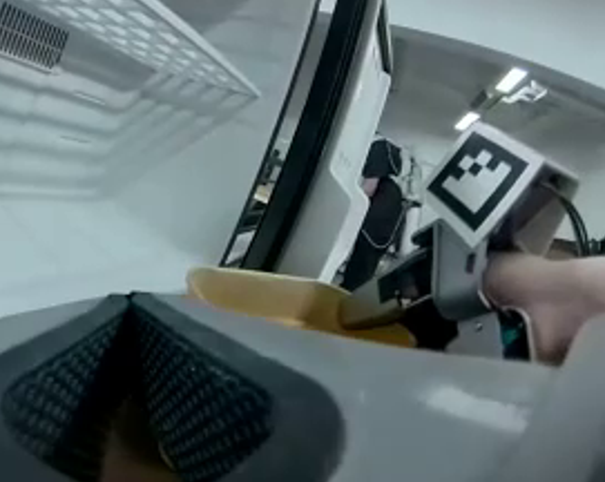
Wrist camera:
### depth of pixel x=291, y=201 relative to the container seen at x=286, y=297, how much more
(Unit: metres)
0.075 m

